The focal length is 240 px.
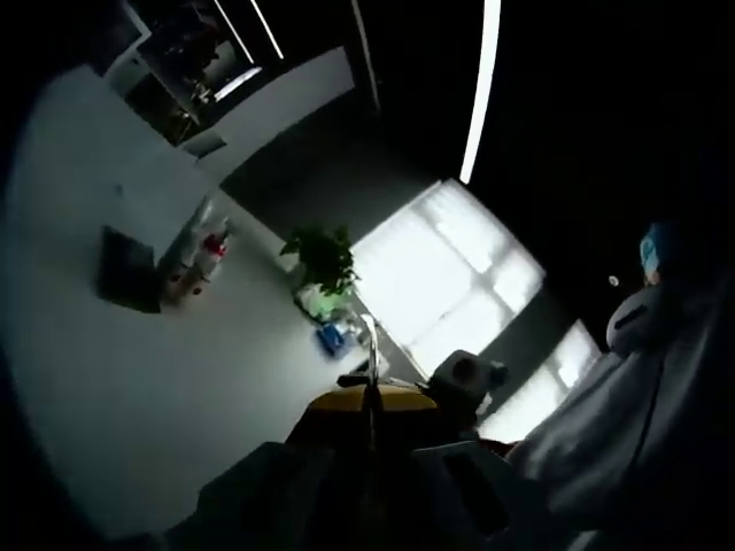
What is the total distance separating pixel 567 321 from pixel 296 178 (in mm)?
3907

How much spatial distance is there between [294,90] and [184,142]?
67.02 inches

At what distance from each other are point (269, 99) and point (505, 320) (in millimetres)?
3605

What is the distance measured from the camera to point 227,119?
1929 millimetres

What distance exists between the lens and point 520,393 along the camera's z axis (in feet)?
6.762

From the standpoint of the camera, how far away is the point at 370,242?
273.9 centimetres

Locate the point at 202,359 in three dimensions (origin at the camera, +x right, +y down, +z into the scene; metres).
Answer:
(-0.269, 0.134, 0.303)

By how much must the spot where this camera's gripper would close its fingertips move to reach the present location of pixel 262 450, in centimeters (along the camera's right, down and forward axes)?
(-2.8, -0.1, -7.4)

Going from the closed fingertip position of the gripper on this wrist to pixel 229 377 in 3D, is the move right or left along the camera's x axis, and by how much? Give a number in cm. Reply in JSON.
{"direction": "left", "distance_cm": 23.7}

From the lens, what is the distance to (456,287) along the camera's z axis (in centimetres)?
248.0

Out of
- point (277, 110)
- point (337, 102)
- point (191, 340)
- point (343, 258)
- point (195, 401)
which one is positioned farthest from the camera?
point (337, 102)

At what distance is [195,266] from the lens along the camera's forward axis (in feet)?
1.037

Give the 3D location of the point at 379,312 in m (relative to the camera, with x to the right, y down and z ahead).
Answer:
(0.080, 0.389, 2.523)

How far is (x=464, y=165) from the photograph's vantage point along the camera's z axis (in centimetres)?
221.6

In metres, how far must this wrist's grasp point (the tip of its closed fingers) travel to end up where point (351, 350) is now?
1.148

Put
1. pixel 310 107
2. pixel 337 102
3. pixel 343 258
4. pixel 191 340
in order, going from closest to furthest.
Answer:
pixel 191 340 < pixel 343 258 < pixel 310 107 < pixel 337 102

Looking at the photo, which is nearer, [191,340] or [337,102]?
[191,340]

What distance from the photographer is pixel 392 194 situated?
9.291 feet

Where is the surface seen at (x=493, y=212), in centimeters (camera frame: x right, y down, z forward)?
(147.2, -75.8, 263.1)

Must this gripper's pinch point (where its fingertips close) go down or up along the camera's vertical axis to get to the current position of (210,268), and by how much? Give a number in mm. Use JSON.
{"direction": "up", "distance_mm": 62}

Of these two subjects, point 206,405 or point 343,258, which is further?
point 343,258

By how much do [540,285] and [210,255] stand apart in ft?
9.783

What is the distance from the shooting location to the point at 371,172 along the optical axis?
293.7cm

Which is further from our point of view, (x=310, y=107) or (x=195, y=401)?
(x=310, y=107)

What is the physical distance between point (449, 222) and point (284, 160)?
242.2 centimetres

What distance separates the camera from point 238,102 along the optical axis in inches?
73.98

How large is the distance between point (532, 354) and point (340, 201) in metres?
2.868
